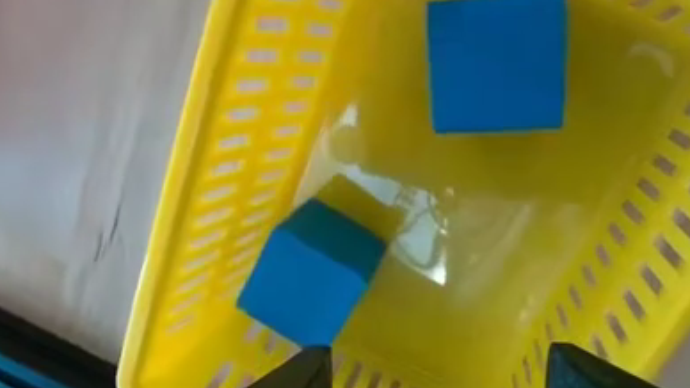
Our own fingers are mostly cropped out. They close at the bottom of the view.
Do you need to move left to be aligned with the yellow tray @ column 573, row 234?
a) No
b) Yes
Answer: a)
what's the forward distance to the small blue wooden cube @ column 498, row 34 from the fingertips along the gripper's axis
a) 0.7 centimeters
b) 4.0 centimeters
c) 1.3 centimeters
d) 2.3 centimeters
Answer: b)
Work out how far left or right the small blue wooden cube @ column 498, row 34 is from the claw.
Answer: Right 1.3 centimeters
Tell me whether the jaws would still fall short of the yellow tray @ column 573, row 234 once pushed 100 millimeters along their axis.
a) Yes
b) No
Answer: b)
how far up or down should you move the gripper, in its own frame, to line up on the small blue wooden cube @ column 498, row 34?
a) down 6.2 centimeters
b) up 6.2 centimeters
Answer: b)
